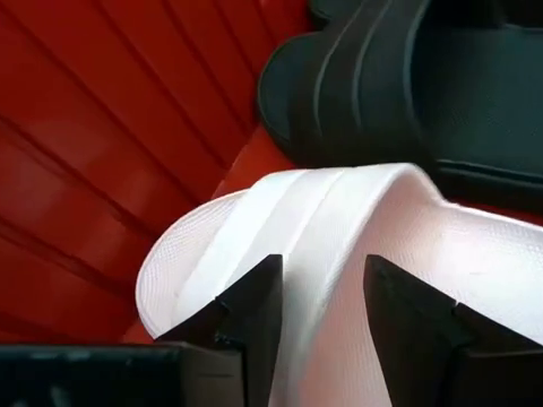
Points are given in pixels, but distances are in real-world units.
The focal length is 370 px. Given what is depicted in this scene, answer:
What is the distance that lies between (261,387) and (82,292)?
144 mm

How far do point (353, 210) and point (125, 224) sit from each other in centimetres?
13.1

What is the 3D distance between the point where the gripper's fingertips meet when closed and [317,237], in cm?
1.3

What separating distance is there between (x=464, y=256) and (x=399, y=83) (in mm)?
73

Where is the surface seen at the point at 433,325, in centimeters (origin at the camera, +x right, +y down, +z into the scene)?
(2.9, 2.2, 6.3)

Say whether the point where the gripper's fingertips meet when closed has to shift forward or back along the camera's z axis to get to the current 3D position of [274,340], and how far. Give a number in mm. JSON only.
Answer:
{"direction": "back", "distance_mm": 25}

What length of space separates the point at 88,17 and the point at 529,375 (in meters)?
0.195

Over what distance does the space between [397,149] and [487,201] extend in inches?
1.83

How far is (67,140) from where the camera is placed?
16.7 centimetres

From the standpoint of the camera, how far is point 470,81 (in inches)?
6.88

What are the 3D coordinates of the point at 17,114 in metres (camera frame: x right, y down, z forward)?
(-0.101, -0.035, 0.150)

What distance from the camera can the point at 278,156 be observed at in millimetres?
243

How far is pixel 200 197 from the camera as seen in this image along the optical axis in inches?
9.28

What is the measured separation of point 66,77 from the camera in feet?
0.531

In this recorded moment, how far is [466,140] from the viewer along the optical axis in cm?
15.8

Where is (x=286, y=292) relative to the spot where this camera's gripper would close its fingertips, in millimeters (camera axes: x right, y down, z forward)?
(-12, 7, 2)

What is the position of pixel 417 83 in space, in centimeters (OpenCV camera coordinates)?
(7.4, -6.1, 18.2)

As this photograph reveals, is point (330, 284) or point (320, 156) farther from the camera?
point (320, 156)

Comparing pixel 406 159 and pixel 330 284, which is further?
pixel 406 159

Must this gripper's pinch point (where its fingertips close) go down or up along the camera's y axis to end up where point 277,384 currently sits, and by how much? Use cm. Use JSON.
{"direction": "down", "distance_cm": 3.0}

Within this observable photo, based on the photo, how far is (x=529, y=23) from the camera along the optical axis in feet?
0.663

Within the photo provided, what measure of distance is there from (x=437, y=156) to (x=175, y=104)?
142mm

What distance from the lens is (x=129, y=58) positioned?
0.183 meters

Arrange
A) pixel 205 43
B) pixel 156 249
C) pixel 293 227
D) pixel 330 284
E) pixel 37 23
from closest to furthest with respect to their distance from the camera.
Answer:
pixel 330 284
pixel 293 227
pixel 37 23
pixel 156 249
pixel 205 43

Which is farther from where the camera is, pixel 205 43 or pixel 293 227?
pixel 205 43

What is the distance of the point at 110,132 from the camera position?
0.598 ft

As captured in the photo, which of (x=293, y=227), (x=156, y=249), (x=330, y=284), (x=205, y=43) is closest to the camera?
(x=330, y=284)
